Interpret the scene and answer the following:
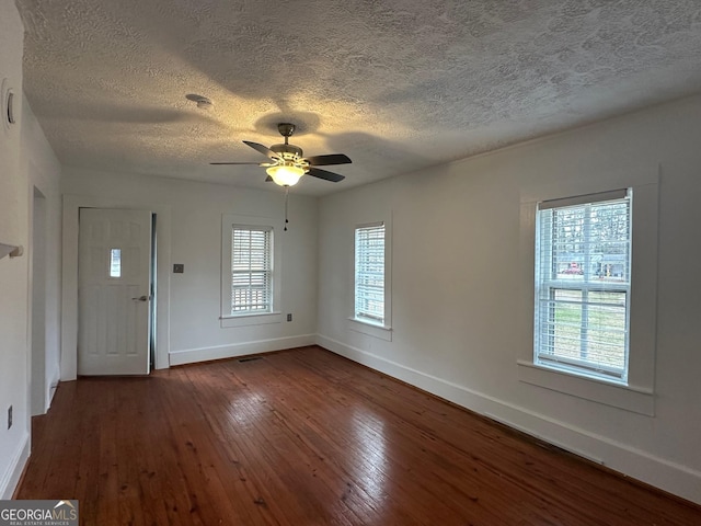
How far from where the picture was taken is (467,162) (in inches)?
142

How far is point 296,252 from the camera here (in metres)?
5.83

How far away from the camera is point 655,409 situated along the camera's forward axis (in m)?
2.36

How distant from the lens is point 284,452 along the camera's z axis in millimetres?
2705

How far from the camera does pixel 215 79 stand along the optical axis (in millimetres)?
2092

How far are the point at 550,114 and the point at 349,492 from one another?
2.91m

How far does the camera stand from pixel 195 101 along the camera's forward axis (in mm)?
2379

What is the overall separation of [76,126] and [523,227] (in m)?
3.81

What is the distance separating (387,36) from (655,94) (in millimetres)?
1813

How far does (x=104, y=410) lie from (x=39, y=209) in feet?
6.48

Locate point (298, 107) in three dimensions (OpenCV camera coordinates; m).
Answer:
(-0.36, -1.08, 2.48)

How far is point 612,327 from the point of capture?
2590mm

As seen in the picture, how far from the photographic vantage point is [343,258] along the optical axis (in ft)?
17.8

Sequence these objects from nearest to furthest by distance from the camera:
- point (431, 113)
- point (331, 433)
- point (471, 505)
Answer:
point (471, 505)
point (431, 113)
point (331, 433)

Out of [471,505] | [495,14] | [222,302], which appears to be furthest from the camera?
[222,302]

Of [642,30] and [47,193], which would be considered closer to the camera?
[642,30]

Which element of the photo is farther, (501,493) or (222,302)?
(222,302)

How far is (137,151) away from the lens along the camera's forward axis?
353 centimetres

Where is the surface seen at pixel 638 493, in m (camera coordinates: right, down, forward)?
(1.85, 1.48, 2.29)

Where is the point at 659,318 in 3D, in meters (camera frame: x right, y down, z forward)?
(2.04, 0.36, 2.34)

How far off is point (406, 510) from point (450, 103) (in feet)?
8.46

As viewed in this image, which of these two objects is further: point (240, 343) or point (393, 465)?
point (240, 343)

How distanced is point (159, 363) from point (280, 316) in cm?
180
